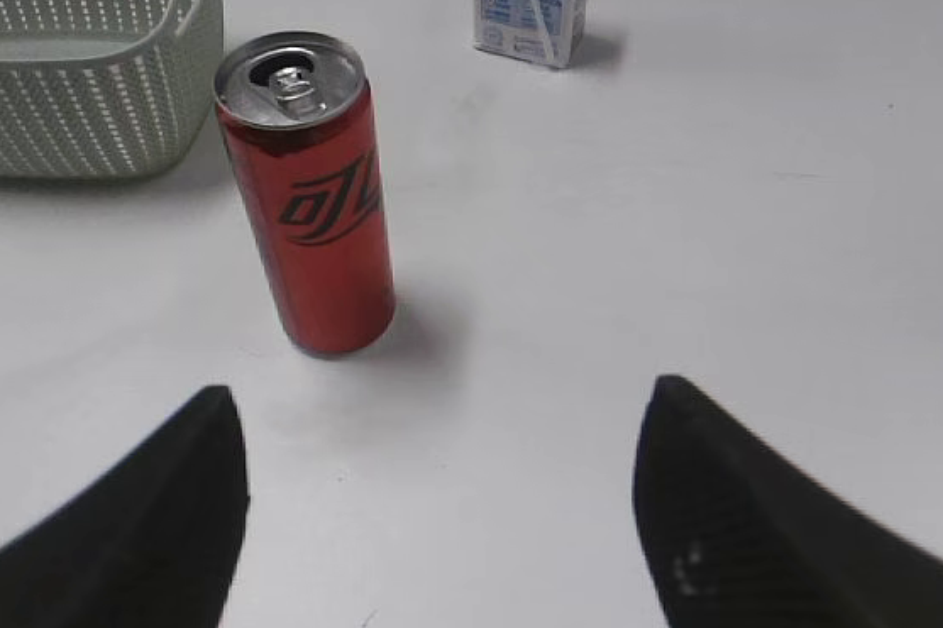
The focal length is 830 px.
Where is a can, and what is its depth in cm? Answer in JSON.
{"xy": [292, 90], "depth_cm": 28.7}
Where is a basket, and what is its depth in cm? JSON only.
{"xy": [66, 19], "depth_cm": 54.7}
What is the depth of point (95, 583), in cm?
7.1
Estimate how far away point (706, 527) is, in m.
0.097
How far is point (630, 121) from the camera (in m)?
0.479
